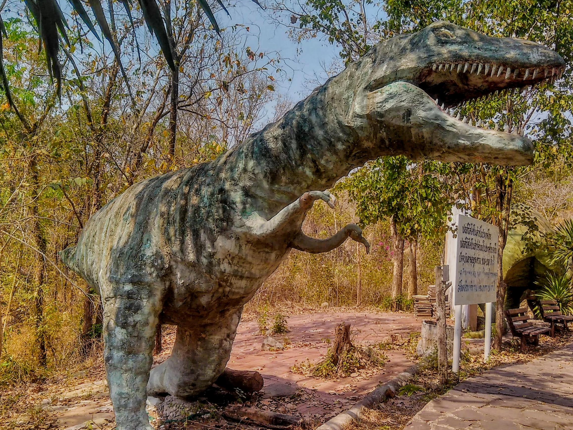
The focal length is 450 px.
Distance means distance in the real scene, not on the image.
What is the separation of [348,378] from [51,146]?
4915 mm

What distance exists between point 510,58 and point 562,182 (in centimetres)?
1474

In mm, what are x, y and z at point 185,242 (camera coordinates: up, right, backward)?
(-171, -622, -2786)

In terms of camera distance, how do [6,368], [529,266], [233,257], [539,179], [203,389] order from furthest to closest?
[539,179] > [529,266] > [6,368] > [203,389] > [233,257]

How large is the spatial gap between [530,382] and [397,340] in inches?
117

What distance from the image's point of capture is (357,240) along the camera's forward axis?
285cm

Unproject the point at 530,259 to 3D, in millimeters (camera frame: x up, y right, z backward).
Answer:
(-1091, 5949, -10952)

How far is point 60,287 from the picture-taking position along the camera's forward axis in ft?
23.2

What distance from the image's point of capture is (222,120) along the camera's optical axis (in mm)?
7915

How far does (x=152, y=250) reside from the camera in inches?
111

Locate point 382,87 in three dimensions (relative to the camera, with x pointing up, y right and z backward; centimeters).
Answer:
(65, 49, -230)

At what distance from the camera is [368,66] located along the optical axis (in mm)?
2448

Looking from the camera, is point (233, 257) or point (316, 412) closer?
point (233, 257)

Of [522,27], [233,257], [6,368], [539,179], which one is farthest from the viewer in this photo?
[539,179]

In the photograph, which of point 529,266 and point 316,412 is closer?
point 316,412

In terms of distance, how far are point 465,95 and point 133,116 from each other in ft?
19.2

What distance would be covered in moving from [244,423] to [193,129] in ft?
23.3

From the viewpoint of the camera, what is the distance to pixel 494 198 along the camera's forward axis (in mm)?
7915

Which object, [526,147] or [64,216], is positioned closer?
[526,147]

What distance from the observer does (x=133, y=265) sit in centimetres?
280

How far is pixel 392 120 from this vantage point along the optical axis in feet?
7.37

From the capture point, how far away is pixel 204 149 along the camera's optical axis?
6.63 meters

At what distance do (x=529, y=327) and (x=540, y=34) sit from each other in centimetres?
485
